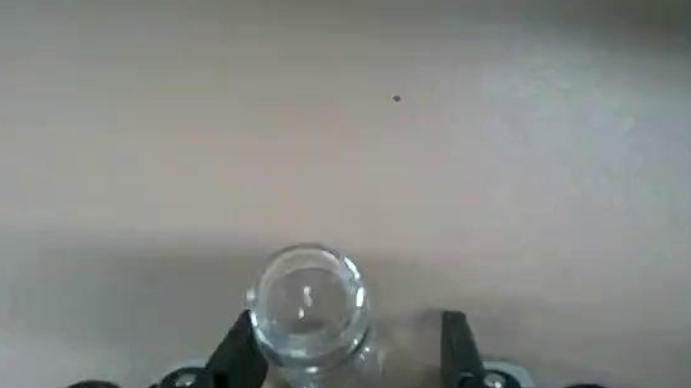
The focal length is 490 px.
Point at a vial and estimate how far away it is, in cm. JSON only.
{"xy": [308, 302], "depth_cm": 11.7}
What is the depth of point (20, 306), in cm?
17.2
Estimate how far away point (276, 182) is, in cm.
19.9
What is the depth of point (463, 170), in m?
0.20
